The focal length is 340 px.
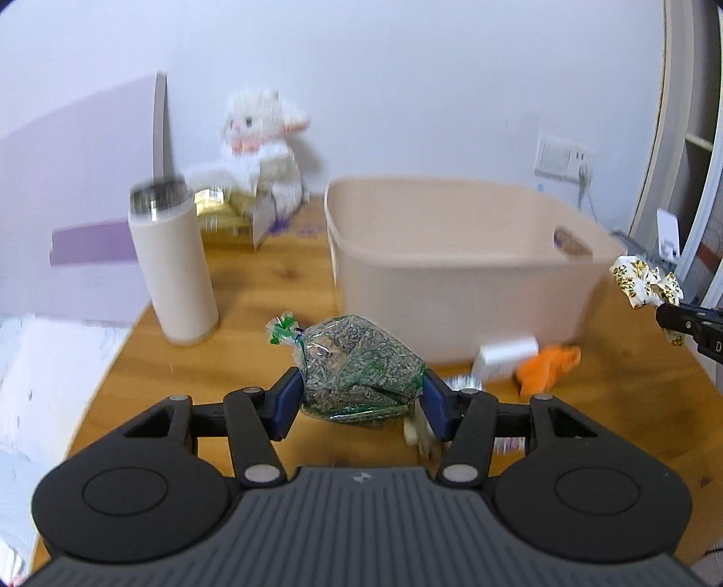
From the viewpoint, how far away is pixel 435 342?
256 millimetres

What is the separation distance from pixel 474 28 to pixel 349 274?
56.5 cm

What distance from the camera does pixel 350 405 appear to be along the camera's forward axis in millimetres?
128

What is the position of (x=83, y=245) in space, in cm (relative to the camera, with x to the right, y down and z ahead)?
(-59.8, -10.2, 53.5)

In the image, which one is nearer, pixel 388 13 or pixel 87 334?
pixel 388 13

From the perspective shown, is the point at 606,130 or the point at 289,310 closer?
the point at 289,310

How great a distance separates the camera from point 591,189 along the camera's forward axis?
0.642m

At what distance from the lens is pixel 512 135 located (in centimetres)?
57.7

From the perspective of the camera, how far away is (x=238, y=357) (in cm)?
28.4

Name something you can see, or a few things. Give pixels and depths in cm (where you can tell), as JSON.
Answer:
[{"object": "scrunchie", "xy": [646, 280]}, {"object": "beige thermos", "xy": [174, 262], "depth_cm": 24.4}, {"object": "gold box", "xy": [222, 212], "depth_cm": 43.1}, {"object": "beige plastic bin", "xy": [452, 267], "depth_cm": 20.7}, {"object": "wooden table", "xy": [253, 289], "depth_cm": 36.9}, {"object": "white box", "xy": [506, 357], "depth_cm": 25.8}]

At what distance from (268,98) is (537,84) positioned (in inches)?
20.21

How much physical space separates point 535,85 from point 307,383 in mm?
693

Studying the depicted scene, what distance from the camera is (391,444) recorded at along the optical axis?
0.730 ft

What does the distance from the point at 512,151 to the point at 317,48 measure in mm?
427

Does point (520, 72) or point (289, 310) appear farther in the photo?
point (520, 72)

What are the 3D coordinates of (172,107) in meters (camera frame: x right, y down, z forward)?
(-0.366, -0.358, 0.502)

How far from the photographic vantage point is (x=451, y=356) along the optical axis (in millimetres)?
270

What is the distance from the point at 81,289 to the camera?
0.575 meters
